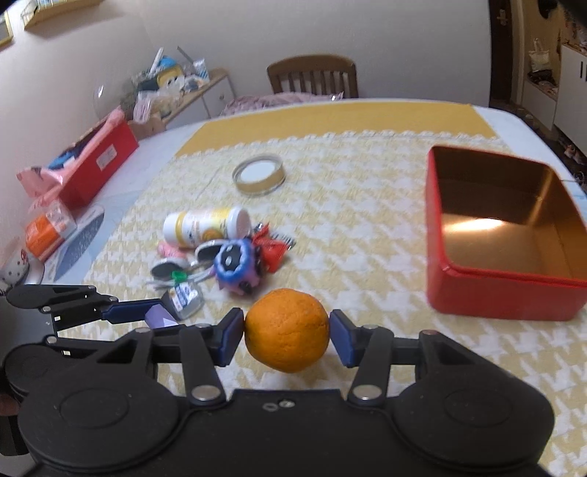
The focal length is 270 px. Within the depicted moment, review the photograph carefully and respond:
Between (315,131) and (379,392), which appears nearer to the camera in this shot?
(379,392)

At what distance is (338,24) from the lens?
0.853m

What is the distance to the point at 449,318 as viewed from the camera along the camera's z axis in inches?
8.06

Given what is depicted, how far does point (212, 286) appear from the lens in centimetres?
29.2

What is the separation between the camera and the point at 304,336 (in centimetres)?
12.7

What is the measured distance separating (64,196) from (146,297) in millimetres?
524

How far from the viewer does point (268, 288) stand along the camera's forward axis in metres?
0.273

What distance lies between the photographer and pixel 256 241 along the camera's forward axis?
0.292 metres

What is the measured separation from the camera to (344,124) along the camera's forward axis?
1.536 ft

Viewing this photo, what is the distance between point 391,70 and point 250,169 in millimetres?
1037

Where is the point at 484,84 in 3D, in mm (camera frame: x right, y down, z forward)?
(938, -791, 865)

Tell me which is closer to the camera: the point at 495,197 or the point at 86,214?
the point at 495,197

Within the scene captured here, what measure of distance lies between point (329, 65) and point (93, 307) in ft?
3.713

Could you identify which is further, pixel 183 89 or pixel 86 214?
pixel 183 89

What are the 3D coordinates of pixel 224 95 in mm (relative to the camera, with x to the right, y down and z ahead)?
(-290, -716, 1094)

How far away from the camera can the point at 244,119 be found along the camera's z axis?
60.3cm

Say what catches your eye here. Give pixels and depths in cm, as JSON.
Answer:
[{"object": "green cap", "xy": [179, 276], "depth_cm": 29.1}, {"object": "round orange fruit", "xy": [287, 330], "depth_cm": 12.7}]

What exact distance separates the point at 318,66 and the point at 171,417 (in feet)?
4.037
